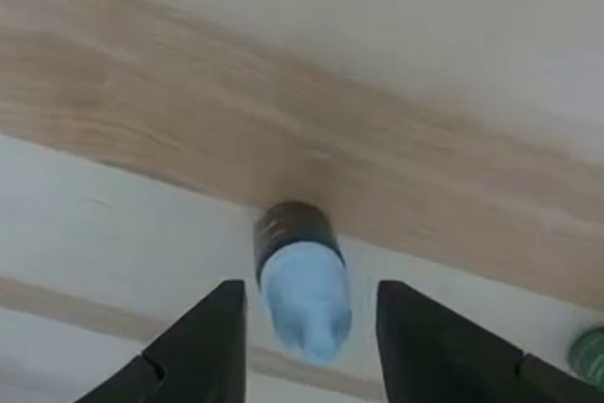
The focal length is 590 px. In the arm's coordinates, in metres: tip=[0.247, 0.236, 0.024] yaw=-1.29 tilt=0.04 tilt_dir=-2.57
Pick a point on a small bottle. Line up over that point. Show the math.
Small bottle: at (302, 277)
Going straight down, the gripper lands at: (307, 276)
Gap right in the image ~ 0.000 m
Gap up in the image ~ -0.001 m
Image right, in the arm's axes = (cos(yaw), sin(yaw)) = (cos(-1.29), sin(-1.29)) = (0.277, -0.961)
Image up, in the arm's axes = (-sin(yaw), cos(yaw)) = (0.961, 0.277)
Move = gap right * image right + gap up * image up = 0.000 * (0.277, -0.961) + (-0.001) * (0.961, 0.277) = (-0.001, 0.000) m
Target = tip + move = (0.247, 0.236) + (-0.001, 0.000) = (0.246, 0.236) m
Distance to move = sqrt((-0.001)**2 + 0.000**2) = 0.001 m
Lined up before moving (within 0.02 m)? 0.001 < 0.02, so yes
